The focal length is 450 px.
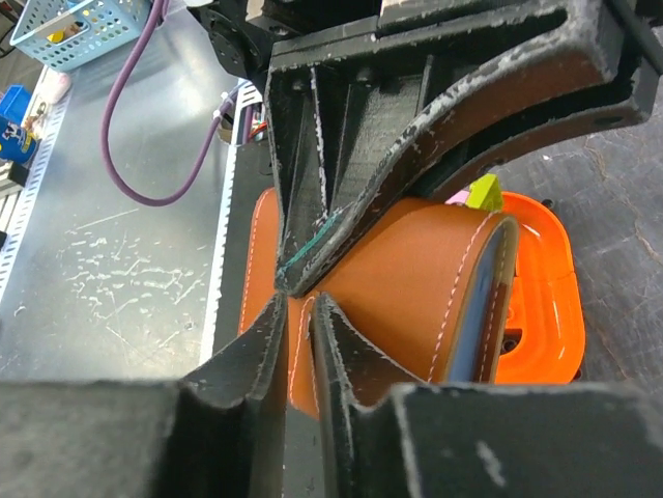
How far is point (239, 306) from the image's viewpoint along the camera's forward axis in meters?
0.39

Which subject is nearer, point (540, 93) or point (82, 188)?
point (540, 93)

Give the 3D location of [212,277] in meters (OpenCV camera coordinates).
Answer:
(-0.112, 0.027, 0.417)

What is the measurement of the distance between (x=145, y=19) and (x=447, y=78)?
71.4cm

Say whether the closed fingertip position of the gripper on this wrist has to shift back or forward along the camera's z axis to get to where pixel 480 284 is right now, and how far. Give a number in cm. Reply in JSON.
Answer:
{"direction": "back", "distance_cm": 3.1}

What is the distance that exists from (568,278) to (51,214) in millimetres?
606

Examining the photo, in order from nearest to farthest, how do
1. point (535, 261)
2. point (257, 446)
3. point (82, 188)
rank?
point (257, 446), point (535, 261), point (82, 188)

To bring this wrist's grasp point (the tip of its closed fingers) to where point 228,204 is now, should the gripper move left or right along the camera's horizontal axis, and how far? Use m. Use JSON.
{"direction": "left", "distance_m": 0.094}

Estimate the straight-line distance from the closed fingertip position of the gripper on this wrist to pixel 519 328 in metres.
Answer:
0.17

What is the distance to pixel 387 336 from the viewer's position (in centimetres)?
12.9

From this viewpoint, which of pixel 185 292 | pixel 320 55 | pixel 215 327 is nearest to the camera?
pixel 320 55

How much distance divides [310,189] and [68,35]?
28.42 inches

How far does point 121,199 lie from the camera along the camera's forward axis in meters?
0.53

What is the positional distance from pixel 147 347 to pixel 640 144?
43.0cm

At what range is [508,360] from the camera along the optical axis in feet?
0.87

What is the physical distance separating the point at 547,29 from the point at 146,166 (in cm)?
52.0

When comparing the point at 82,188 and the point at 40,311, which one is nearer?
the point at 40,311

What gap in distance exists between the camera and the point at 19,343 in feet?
1.64

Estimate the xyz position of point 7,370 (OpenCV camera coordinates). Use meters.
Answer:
(-0.372, 0.140, 0.489)

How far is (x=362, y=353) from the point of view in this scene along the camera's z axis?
94 mm

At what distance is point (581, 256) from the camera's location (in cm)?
30.0

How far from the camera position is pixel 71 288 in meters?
0.50

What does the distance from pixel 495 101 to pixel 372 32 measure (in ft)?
0.13

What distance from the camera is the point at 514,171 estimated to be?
1.122ft

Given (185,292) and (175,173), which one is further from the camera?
(175,173)

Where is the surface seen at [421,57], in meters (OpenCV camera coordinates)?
(0.023, -0.049, 0.117)

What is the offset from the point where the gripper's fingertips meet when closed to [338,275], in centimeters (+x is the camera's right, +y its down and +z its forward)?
(1.2, -0.8, 0.1)
